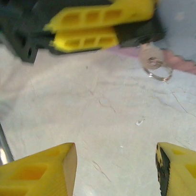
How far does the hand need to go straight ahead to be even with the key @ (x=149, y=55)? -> 0.050 m
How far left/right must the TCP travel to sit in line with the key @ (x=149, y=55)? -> 0.022 m to the right
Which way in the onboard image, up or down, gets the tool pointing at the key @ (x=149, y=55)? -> Up
